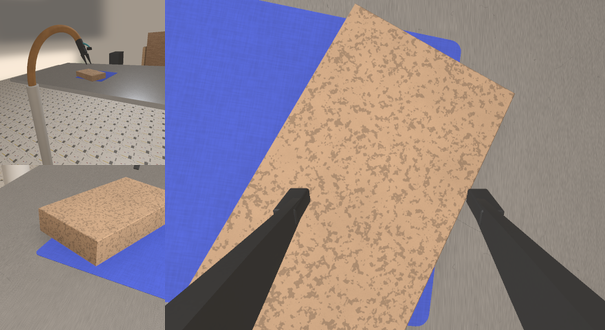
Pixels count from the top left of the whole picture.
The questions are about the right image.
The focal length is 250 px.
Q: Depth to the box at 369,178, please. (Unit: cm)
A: 18.5 cm
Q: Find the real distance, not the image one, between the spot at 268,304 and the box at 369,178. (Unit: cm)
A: 10.9 cm
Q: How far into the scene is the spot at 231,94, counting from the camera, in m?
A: 0.226 m
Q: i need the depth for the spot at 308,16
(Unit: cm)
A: 24.0 cm
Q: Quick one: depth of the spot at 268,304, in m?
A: 0.171 m
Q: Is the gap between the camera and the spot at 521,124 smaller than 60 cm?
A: yes
